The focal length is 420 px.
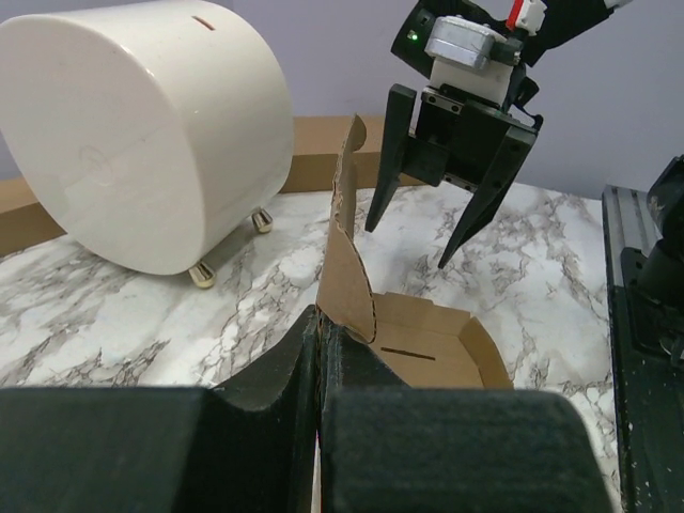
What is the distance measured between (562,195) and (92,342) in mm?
691

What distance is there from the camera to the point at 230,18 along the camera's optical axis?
1.326ft

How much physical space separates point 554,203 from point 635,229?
0.116m

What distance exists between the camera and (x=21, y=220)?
0.473m

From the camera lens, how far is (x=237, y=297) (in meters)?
0.436

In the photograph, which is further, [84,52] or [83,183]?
[83,183]

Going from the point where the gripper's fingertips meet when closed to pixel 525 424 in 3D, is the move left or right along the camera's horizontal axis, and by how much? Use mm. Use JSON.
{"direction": "right", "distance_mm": 21}

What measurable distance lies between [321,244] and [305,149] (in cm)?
17.7

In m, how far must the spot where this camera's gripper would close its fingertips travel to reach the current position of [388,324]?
0.260

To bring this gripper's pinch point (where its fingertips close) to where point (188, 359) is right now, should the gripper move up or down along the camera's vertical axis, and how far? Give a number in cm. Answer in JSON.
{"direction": "down", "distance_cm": 6.7}

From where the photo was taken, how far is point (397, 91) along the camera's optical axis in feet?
1.084

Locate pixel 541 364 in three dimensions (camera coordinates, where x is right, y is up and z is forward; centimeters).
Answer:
(17.9, -9.4, 38.2)

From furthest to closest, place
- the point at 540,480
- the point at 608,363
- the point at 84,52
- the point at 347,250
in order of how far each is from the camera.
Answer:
1. the point at 608,363
2. the point at 84,52
3. the point at 347,250
4. the point at 540,480

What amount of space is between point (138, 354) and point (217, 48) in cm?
27.8

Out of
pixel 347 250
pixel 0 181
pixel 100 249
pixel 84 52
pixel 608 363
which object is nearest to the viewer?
pixel 347 250

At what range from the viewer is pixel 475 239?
1.819 ft

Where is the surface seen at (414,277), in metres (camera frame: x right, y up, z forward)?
(0.078, -0.017, 0.481)

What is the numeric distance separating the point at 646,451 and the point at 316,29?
796 millimetres

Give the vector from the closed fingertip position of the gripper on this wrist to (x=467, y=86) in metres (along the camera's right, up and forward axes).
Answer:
(0.101, 0.154, 0.171)

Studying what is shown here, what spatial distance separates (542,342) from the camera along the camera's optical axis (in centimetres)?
40.6

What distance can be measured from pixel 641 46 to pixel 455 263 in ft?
1.424

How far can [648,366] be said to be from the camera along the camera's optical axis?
38.7 cm

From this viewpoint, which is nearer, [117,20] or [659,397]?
[117,20]

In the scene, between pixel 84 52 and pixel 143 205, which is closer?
pixel 84 52

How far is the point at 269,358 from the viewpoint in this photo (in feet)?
0.309

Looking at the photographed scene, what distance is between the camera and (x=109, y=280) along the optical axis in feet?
1.472

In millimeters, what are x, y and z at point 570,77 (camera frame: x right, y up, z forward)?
(351, 289, 650)
